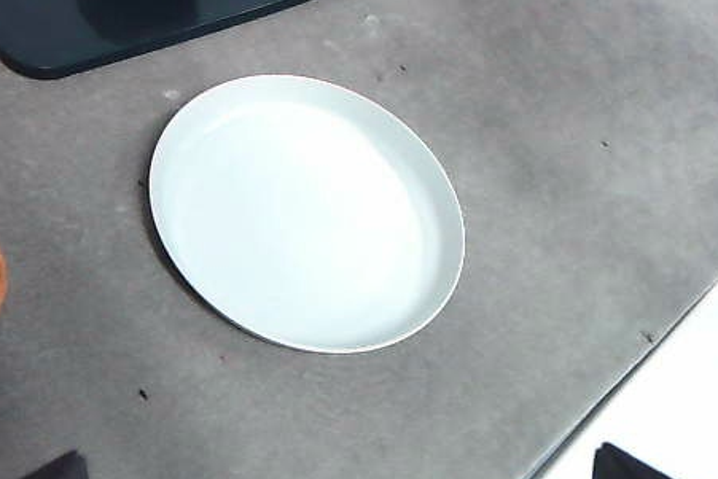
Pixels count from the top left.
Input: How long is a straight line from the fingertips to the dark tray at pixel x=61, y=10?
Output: roughly 0.402 m
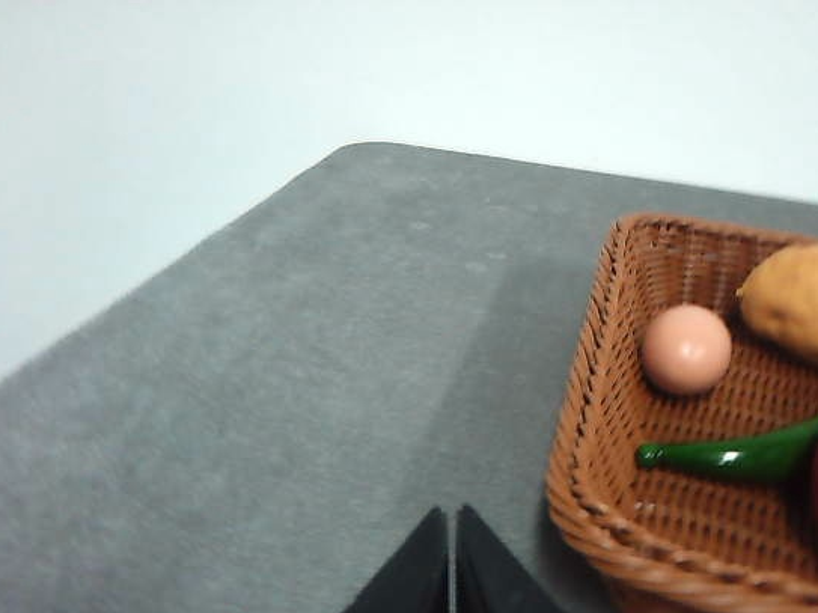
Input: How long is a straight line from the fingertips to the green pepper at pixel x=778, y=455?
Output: roughly 0.216 m
